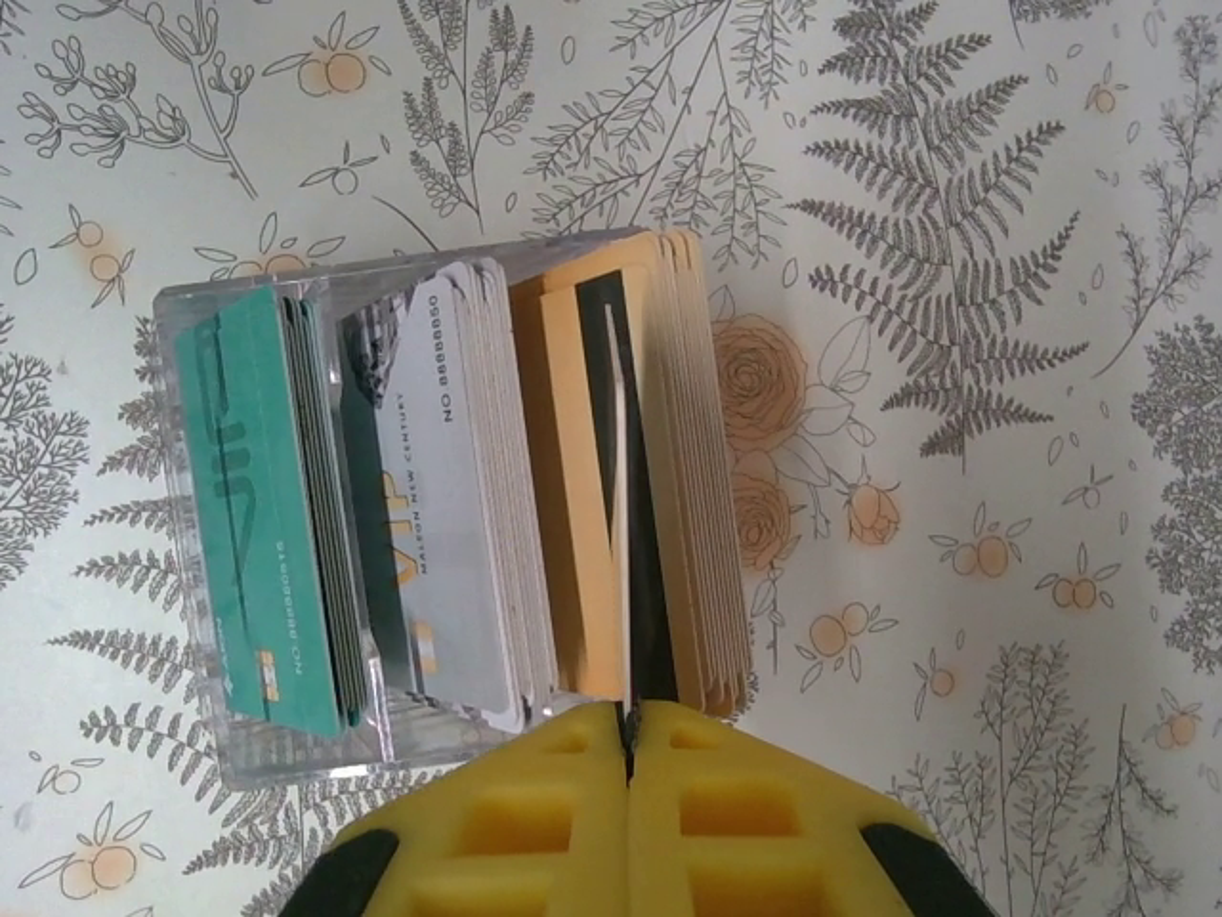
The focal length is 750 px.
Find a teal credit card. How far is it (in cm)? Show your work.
Position in the image: (239, 411)
Endpoints: (221, 311), (292, 727)
Span in pixels = √((292 − 221)² + (727 − 311)²) = 422 px
Real span ≈ 8.8 cm
Depth = focal length × real span / span in pixels = 750 × 8.8 / 422 = 15.6 cm
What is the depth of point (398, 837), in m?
0.062
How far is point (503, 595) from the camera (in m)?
0.142
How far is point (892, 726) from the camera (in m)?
0.229
